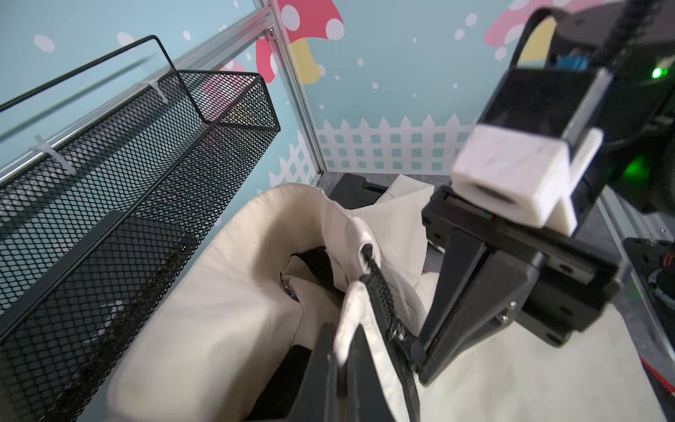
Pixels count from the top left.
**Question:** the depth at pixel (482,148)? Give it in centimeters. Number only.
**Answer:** 8.5

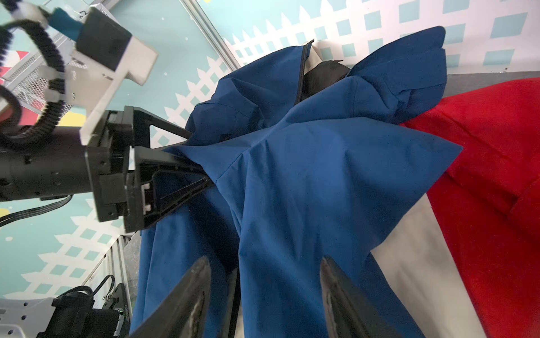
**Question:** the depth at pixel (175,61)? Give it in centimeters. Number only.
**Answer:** 65.4

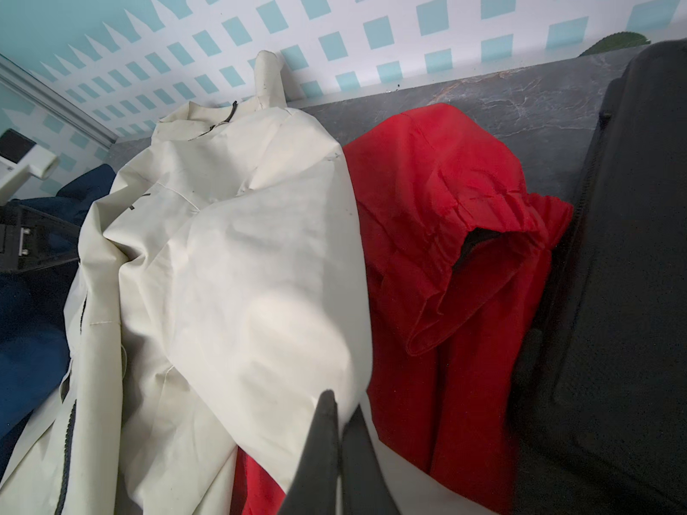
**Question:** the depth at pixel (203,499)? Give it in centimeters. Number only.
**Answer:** 20.0

